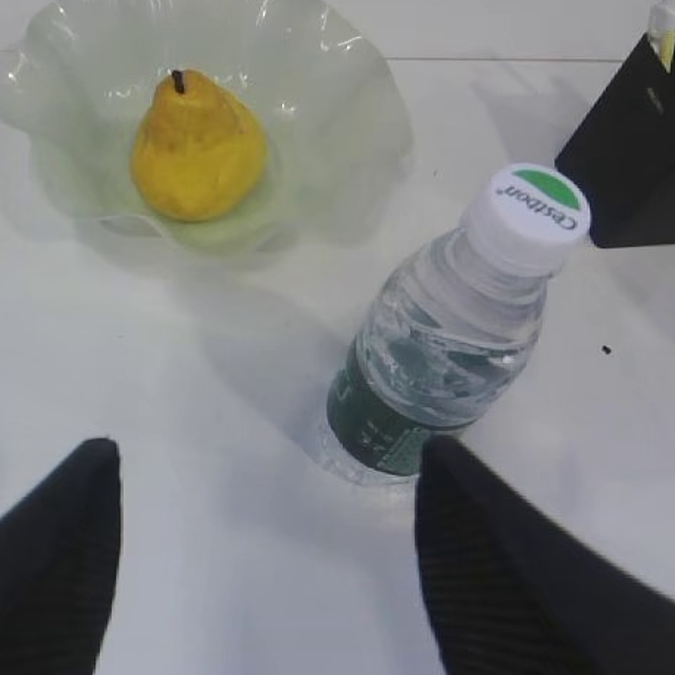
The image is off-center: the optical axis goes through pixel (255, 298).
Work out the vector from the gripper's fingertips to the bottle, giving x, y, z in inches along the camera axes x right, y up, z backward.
[2.4, 0.9, -4.8]
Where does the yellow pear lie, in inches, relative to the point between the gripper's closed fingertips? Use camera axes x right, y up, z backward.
[-1.2, 4.2, -9.5]
